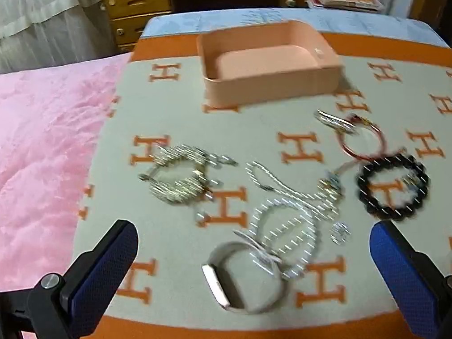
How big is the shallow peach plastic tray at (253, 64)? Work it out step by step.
Actual size ≈ 19.0 cm
Edges: (203, 71), (336, 53)
Size in pixels = √((336 - 203)² + (71 - 53)²) = 134 px
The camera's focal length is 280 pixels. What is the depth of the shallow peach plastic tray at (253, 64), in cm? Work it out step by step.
Depth = focal length · actual size / size in pixels = 280 · 19.0 / 134 = 39.7 cm
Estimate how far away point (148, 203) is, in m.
0.268
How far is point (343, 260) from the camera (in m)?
0.229
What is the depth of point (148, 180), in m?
0.284
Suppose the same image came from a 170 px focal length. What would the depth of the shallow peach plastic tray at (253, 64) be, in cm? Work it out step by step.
Depth = focal length · actual size / size in pixels = 170 · 19.0 / 134 = 24.1 cm
